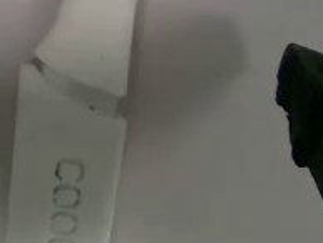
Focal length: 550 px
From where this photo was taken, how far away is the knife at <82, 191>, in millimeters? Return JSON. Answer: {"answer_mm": 141}
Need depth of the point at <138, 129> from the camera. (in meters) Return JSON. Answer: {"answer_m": 0.147}
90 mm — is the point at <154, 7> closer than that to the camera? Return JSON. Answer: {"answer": false}
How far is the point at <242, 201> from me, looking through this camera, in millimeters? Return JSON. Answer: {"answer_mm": 159}
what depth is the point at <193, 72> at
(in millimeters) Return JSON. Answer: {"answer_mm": 147}
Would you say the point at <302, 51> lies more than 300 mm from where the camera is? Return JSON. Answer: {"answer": false}
